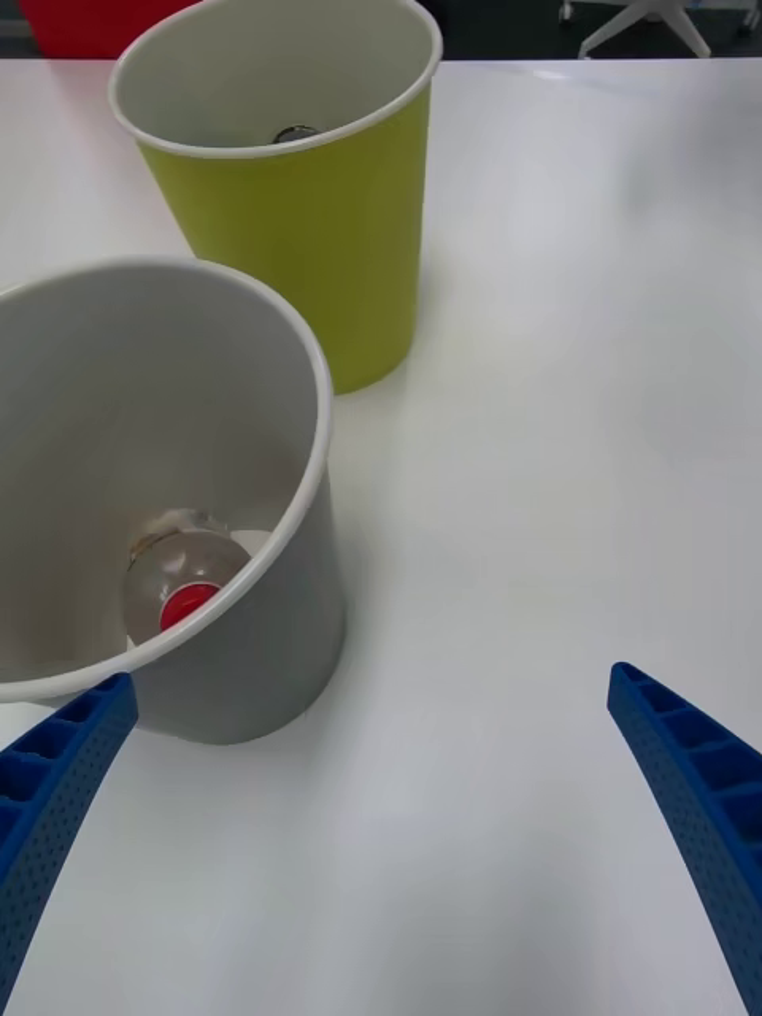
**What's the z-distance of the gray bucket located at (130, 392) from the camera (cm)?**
roughly 34.6 centimetres

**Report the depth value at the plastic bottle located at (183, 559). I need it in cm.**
roughly 40.0 centimetres

